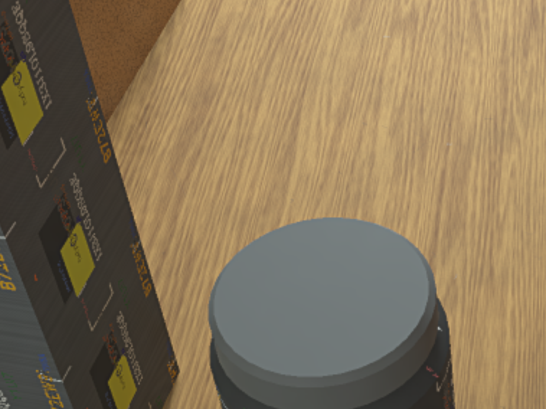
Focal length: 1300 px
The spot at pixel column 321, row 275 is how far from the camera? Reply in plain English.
Around 367 mm.
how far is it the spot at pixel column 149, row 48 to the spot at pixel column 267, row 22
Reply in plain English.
That's roughly 65 mm.
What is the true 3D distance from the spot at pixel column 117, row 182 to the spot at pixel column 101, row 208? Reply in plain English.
~13 mm
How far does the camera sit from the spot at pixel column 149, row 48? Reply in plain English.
700 mm.
